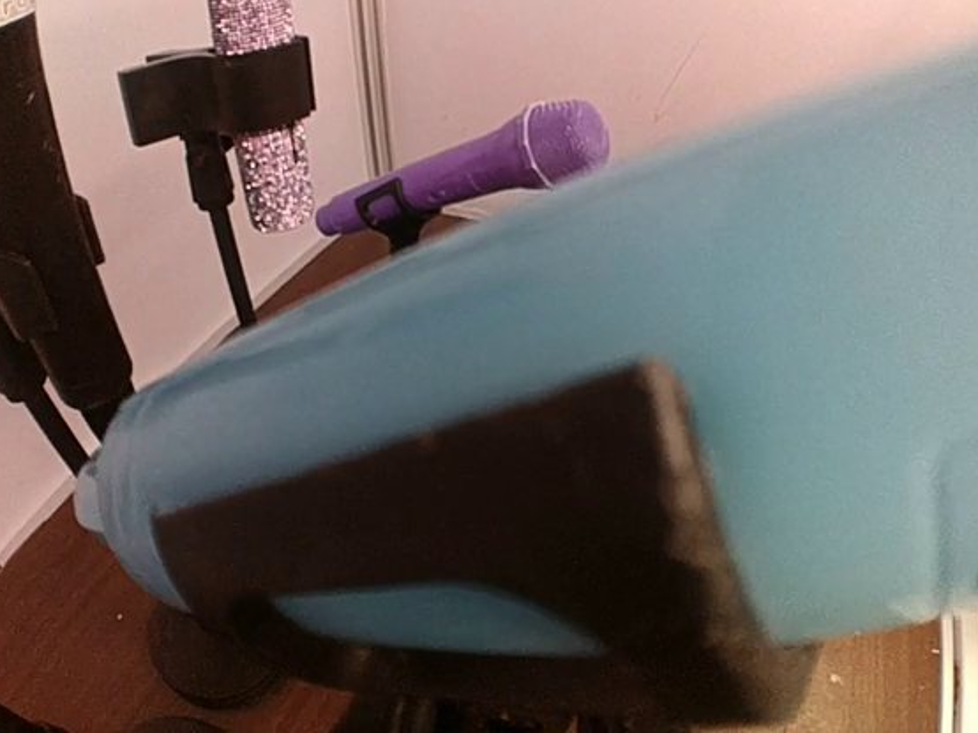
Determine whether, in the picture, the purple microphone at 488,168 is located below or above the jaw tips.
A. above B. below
A.
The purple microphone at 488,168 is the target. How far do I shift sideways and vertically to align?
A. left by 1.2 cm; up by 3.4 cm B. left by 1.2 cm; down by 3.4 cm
A.
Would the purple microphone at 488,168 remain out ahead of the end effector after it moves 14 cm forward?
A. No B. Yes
B.
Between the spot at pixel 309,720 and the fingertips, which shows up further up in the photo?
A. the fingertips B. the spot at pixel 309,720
A.
